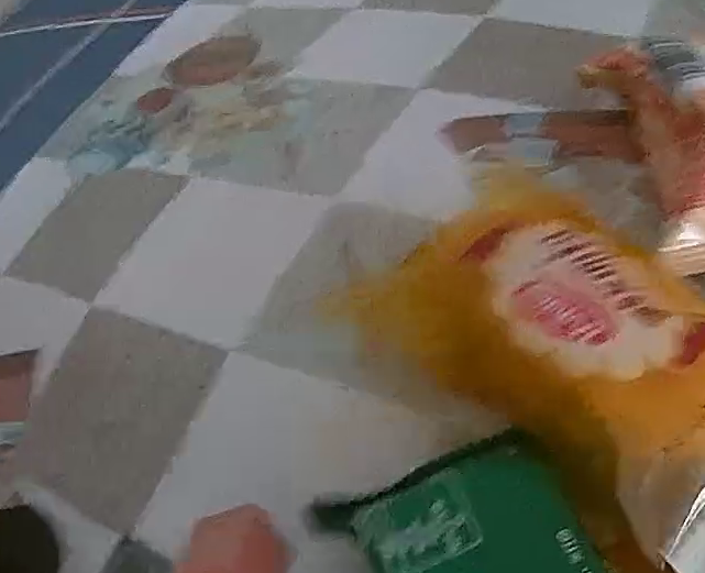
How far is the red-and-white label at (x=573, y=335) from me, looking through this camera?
about 4.6 in

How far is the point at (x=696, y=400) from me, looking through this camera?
about 4.2 in

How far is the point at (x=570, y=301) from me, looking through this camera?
about 4.8 in

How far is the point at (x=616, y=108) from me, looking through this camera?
about 8.5 in

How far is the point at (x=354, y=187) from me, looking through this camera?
about 8.7 in

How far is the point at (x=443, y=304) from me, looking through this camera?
about 5.2 in

